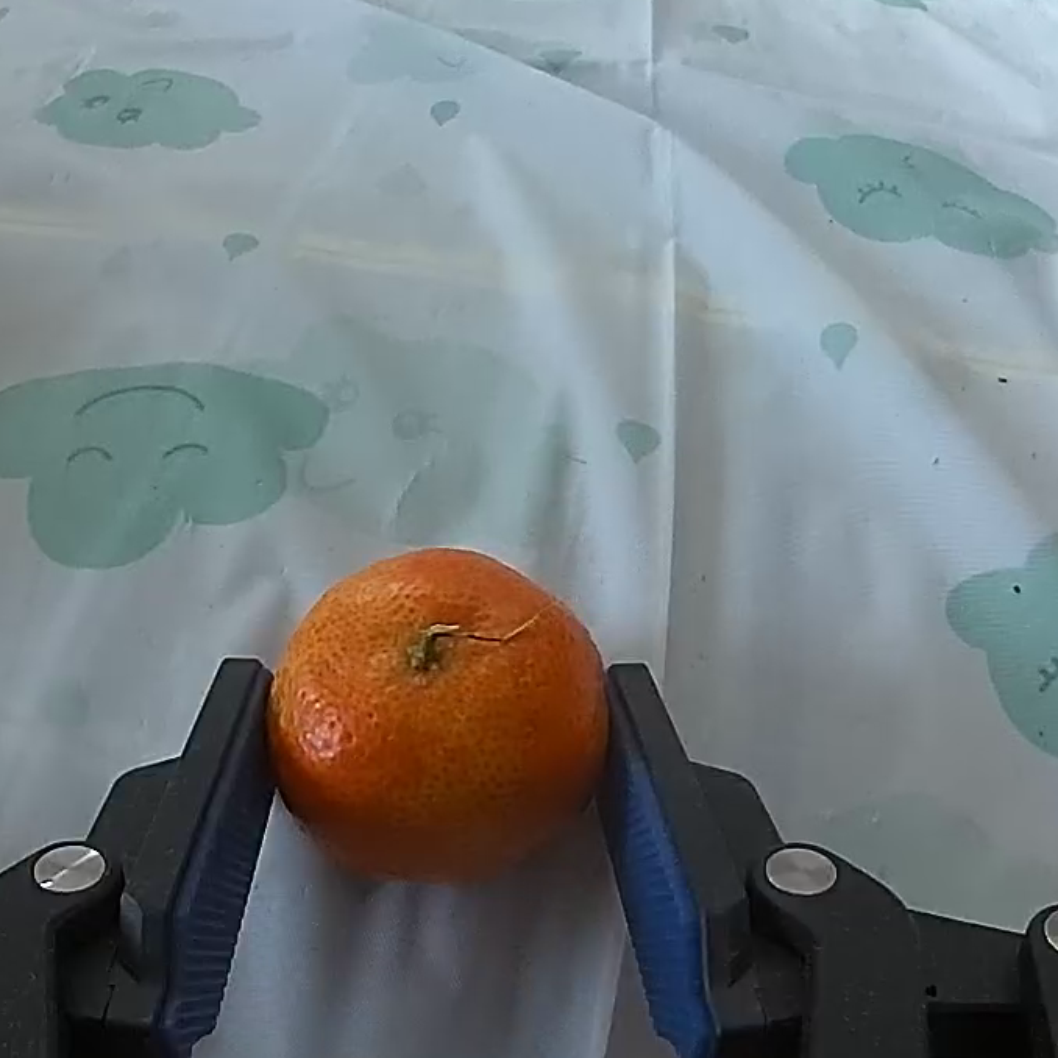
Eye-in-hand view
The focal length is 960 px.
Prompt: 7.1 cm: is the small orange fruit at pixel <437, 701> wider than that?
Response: No.

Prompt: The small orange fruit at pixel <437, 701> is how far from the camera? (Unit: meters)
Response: ~0.098 m.

